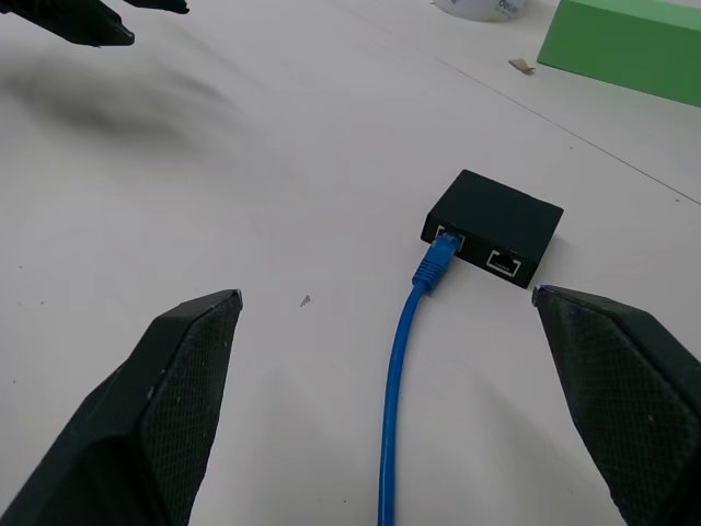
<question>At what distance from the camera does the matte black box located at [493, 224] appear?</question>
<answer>Approx. 19.5cm</answer>
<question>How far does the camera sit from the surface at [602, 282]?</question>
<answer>Approx. 20.3cm</answer>
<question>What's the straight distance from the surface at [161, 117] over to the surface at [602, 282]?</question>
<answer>Approx. 26.7cm</answer>
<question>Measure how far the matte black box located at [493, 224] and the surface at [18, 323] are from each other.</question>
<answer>Approx. 20.0cm</answer>
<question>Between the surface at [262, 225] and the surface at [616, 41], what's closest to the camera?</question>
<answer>The surface at [262, 225]</answer>
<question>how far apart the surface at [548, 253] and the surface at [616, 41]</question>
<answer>Approx. 23.7cm</answer>
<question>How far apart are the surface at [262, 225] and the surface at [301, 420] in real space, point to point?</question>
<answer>Approx. 10.2cm</answer>
